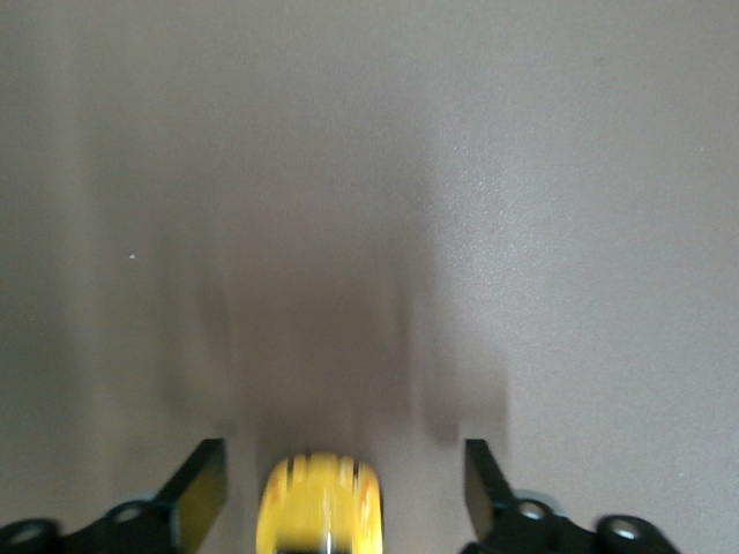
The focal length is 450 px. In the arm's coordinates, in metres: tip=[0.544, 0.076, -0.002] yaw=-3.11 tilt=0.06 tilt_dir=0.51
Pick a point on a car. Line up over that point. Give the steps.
Car: pixel (321, 503)
Where the gripper would land: (347, 442)
Error right in the picture ≈ -0.006 m
Error up in the picture ≈ -0.012 m
Picture right, in the arm's axes = (cos(yaw), sin(yaw)) = (cos(-3.11), sin(-3.11)) = (-1.000, -0.032)
Picture up, in the arm's axes = (-sin(yaw), cos(yaw)) = (0.032, -1.000)
Move = error right · picture right + error up · picture up = -0.006 · (-1.000, -0.032) + (-0.012) · (0.032, -1.000) = (0.006, 0.012) m
Goal = tip + move = (0.544, 0.076) + (0.006, 0.012) = (0.550, 0.088) m
Length of the move = √(0.006² + 0.012²) = 0.013 m
Lined up already (within 0.02 m)? 0.013 < 0.02, so yes
